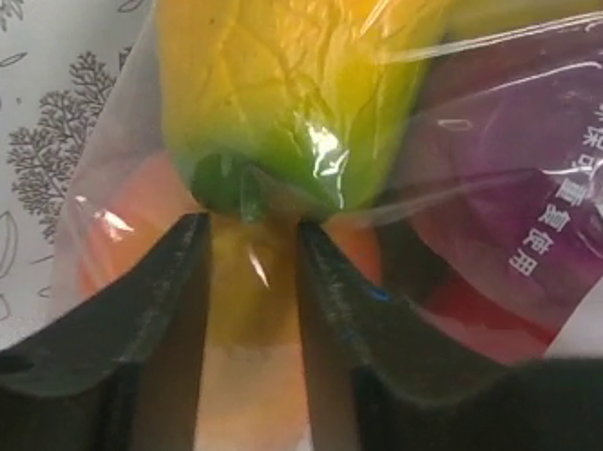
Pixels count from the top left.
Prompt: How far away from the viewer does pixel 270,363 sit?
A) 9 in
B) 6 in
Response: B

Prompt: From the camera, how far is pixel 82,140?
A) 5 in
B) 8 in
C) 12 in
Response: B

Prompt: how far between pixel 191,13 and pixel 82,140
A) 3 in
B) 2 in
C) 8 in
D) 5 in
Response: A

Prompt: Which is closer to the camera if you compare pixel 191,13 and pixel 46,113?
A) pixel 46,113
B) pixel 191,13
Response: B

